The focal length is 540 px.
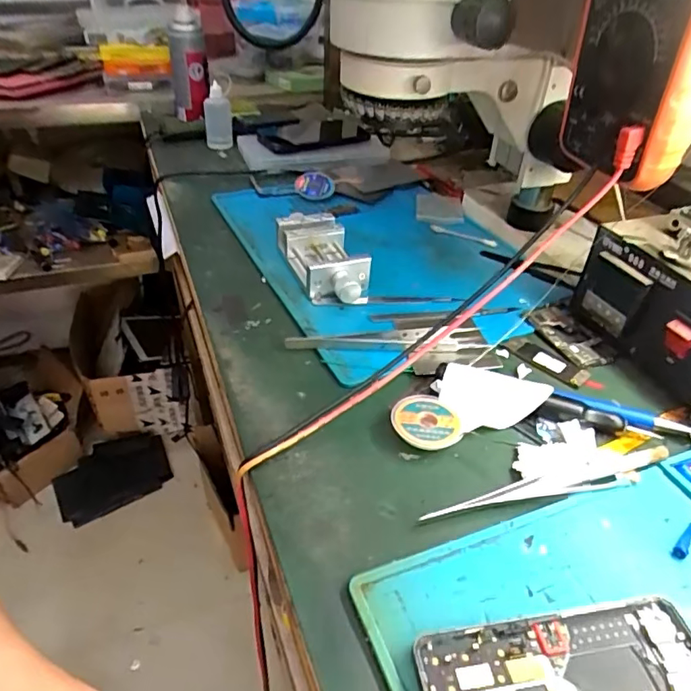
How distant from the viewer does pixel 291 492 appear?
12.16 inches

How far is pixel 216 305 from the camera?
449 mm

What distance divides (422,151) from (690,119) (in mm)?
537

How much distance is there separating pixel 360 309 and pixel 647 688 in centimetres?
30.9

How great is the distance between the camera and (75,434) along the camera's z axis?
1229 millimetres

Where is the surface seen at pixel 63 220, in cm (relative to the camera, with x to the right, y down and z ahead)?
(-52.5, -23.3, 100.1)

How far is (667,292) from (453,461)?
187 mm

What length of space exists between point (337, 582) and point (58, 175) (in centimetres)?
121.1

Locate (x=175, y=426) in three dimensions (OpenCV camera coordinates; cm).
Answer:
(-42.2, 20.0, 133.2)

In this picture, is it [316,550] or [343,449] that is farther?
[343,449]

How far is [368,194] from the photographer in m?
0.634

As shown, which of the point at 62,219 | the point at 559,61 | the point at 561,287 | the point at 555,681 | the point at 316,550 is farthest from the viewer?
the point at 62,219

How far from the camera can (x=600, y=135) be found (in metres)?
0.344

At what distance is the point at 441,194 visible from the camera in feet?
2.130

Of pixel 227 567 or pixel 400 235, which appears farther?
pixel 227 567

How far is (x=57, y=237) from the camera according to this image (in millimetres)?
964

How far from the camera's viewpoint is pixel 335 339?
1.335 feet

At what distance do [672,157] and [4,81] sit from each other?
0.902m

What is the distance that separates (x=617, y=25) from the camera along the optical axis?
1.011ft

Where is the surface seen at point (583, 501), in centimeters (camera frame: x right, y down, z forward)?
(13.6, 8.9, 30.8)

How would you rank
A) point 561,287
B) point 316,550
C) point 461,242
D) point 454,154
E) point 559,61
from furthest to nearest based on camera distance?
1. point 454,154
2. point 461,242
3. point 561,287
4. point 559,61
5. point 316,550

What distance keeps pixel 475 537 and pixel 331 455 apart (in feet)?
0.314

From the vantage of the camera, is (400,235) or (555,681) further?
(400,235)
